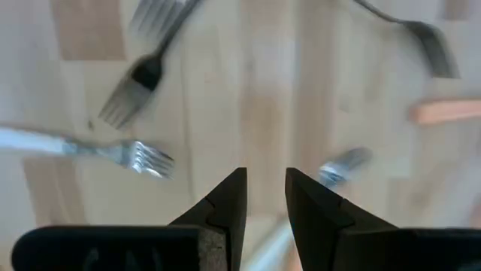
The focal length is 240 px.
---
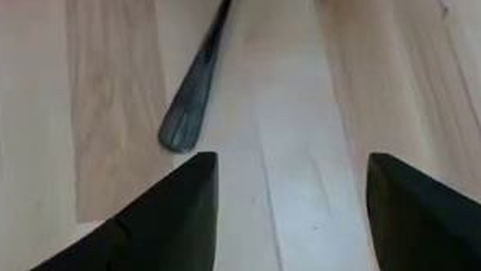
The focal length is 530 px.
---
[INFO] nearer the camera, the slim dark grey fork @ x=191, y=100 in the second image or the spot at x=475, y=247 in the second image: the spot at x=475, y=247 in the second image
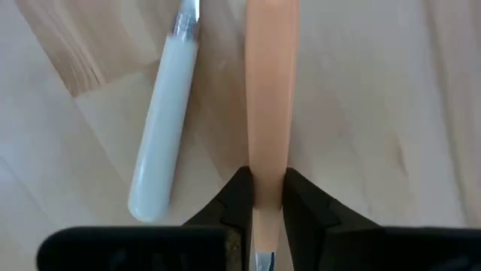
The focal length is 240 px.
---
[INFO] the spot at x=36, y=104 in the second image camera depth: 256mm
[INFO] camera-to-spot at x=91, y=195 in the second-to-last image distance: 248mm
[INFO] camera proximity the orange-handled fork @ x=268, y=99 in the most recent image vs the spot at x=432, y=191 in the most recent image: the orange-handled fork @ x=268, y=99 in the most recent image
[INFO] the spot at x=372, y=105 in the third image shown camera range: 117mm
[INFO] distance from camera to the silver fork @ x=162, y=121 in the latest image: 107mm
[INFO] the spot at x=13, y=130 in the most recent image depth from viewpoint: 112mm
